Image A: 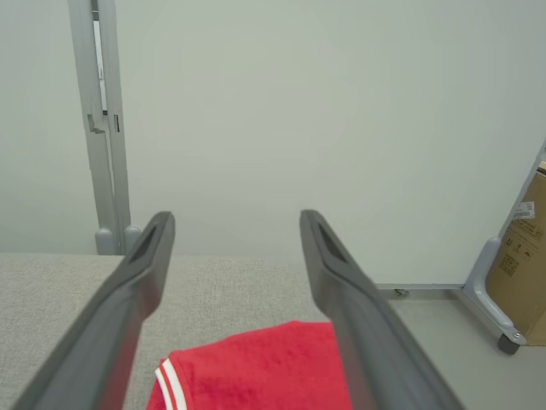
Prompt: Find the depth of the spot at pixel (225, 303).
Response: It's roughly 14.2 inches from the lens.

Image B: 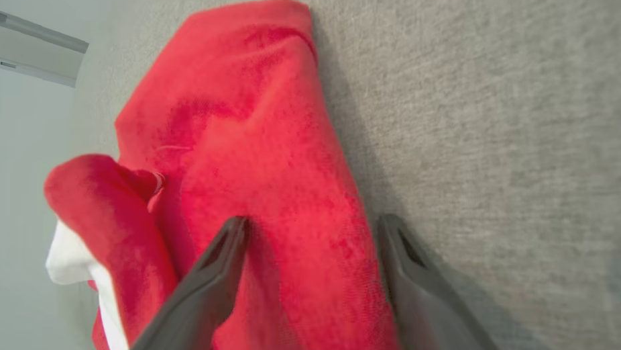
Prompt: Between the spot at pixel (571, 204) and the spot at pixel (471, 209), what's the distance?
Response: Looks like 0.8 inches.

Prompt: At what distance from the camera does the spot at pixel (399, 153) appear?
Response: Looks like 4.0 inches.

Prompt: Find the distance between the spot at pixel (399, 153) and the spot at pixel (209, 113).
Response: Approximately 2.9 inches.

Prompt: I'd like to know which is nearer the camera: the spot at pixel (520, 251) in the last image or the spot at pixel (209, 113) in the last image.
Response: The spot at pixel (520, 251) in the last image is closer to the camera.

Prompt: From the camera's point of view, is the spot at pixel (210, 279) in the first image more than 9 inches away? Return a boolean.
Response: True

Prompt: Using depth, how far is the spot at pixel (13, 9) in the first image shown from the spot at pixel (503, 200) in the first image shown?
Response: They're about 42.0 inches apart.

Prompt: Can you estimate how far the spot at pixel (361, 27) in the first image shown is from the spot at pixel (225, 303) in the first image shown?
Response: Best guess: 20.7 inches.

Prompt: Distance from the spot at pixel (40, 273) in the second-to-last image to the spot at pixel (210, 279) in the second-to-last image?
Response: approx 8.2 inches

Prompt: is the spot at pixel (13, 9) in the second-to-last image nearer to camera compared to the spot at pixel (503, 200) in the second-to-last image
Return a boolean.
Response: True

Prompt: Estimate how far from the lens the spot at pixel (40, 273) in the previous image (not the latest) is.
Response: 13.9 inches from the camera.

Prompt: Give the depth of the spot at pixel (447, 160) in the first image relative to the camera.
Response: The camera is 28.9 inches from the spot at pixel (447, 160) in the first image.

